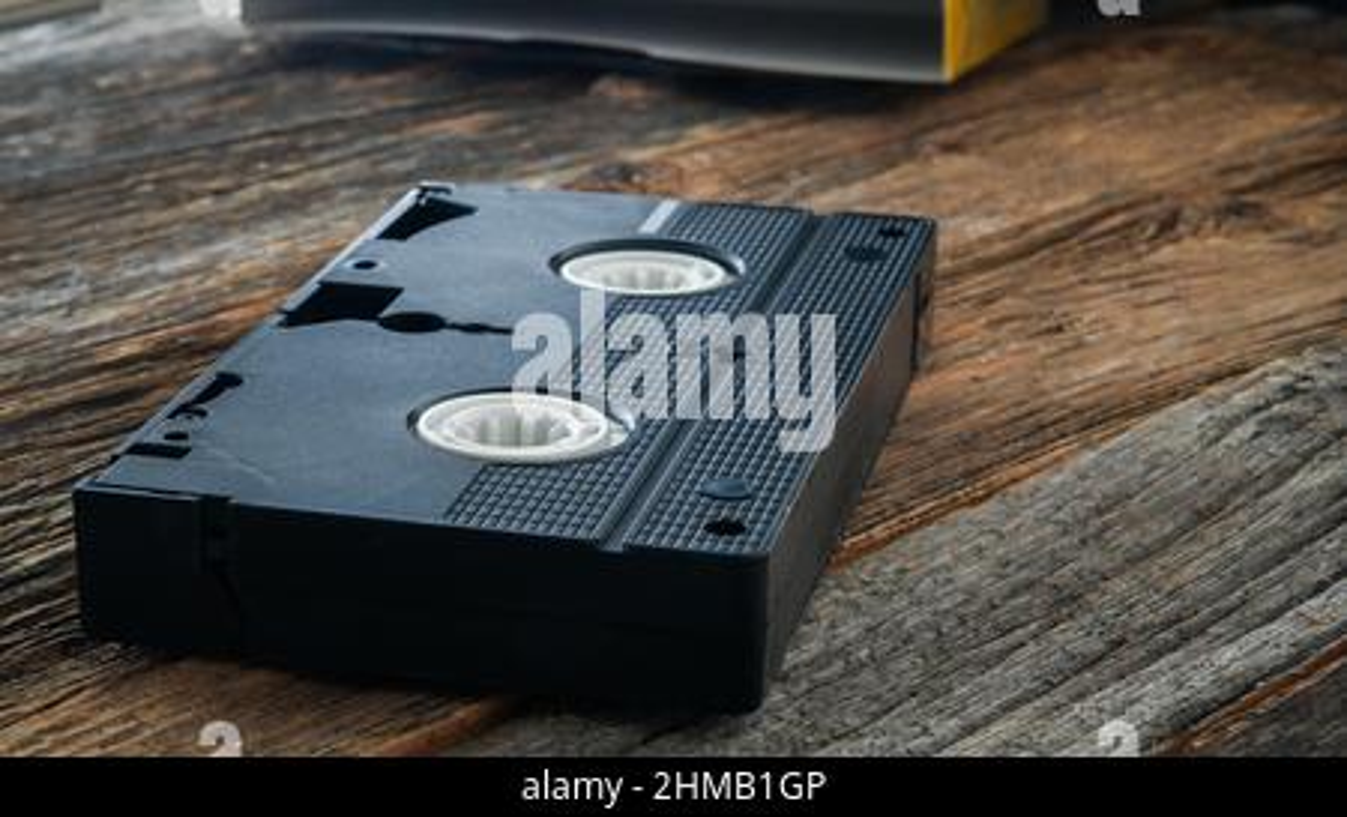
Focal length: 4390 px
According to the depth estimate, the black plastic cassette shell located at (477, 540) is 69.9 centimetres from the camera.
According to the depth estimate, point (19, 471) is 82.2 centimetres from the camera.
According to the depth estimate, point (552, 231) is 87.1 centimetres from the camera.
